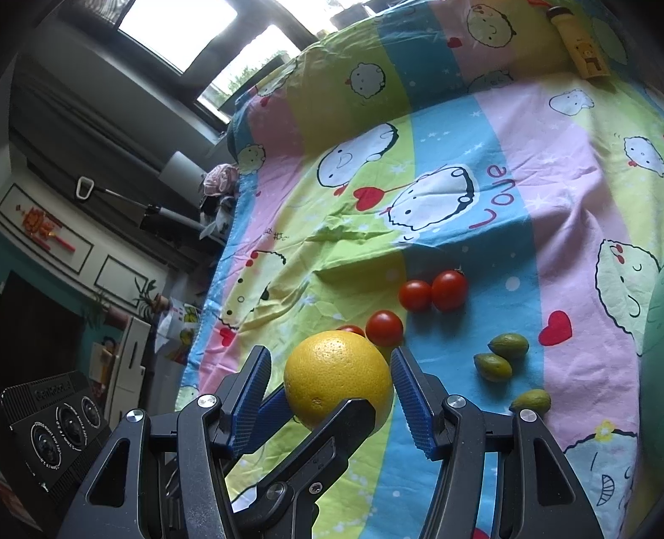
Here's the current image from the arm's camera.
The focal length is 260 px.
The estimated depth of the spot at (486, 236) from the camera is 7 in.
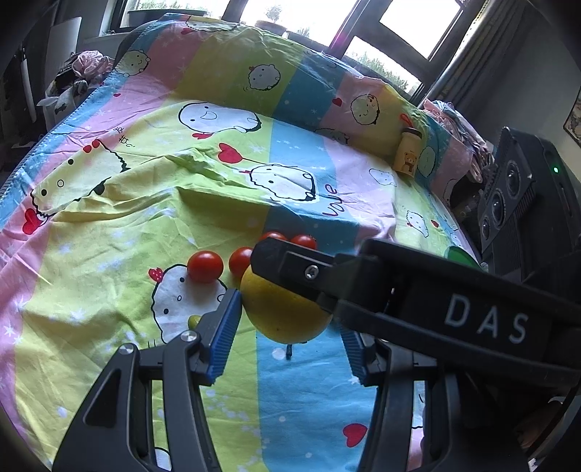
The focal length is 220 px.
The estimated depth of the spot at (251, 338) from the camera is 7 in.
